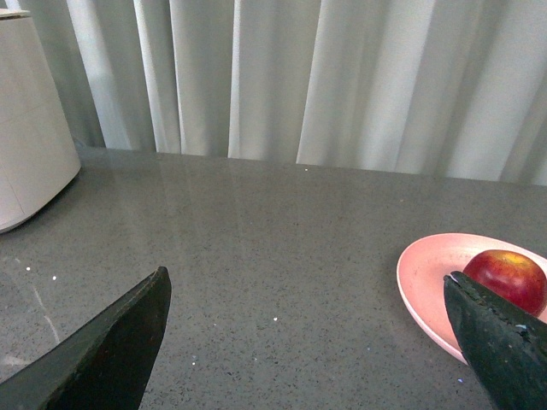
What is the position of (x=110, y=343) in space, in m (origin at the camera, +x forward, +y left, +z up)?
(0.071, 0.034, -0.028)

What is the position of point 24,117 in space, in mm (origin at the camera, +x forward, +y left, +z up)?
(509, 375, 140)

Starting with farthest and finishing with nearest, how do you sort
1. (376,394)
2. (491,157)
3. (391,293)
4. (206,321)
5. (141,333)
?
(491,157) > (391,293) > (206,321) > (376,394) > (141,333)

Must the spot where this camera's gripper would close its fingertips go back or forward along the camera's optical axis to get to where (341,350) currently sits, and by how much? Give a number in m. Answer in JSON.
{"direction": "forward", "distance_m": 0.248}

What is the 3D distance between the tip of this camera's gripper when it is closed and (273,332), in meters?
0.289

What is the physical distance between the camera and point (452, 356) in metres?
0.344

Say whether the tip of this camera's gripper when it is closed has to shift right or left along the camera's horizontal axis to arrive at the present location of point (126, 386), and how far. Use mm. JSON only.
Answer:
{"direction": "left", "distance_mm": 43}

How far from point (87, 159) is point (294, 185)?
0.474 m

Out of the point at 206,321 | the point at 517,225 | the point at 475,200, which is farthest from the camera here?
the point at 475,200

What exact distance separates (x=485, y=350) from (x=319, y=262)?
1.263 ft

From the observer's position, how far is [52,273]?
44.7 centimetres

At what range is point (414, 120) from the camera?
2.118 feet

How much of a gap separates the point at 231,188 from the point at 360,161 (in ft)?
0.926

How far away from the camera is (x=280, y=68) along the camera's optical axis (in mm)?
651

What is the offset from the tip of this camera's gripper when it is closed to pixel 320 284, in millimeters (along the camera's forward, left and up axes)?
(328, -51, -72)

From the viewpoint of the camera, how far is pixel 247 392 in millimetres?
312

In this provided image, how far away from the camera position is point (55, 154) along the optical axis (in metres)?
0.581

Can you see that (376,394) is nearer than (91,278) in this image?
Yes

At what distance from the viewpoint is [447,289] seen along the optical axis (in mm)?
98

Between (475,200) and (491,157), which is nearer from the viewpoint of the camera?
(475,200)

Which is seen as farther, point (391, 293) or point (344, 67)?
point (344, 67)

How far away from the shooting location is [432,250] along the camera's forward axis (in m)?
0.467

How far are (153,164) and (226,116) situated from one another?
19.1 cm

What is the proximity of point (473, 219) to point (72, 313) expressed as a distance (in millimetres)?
593

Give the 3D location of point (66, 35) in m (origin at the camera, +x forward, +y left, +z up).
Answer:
(0.700, 0.428, 0.362)

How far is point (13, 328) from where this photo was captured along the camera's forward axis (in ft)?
1.225

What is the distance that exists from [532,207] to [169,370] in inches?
24.98
